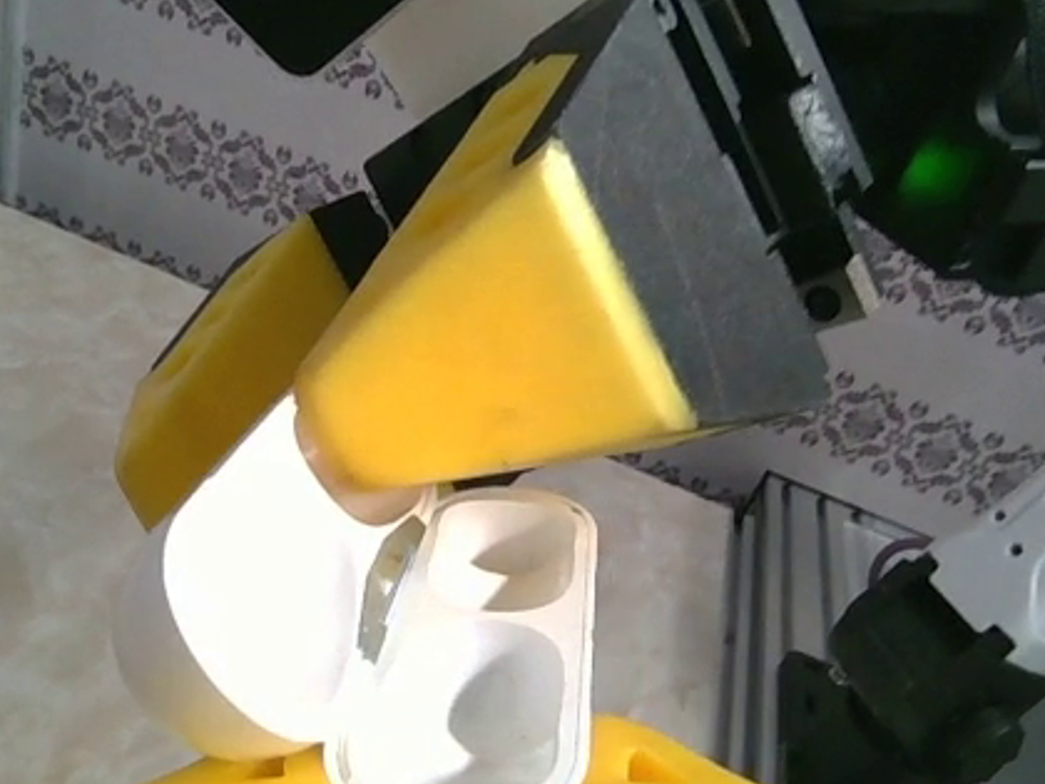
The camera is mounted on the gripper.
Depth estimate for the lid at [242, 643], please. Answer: 0.073 m
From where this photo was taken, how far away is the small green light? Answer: 0.230 m
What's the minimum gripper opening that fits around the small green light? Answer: 0.017 m
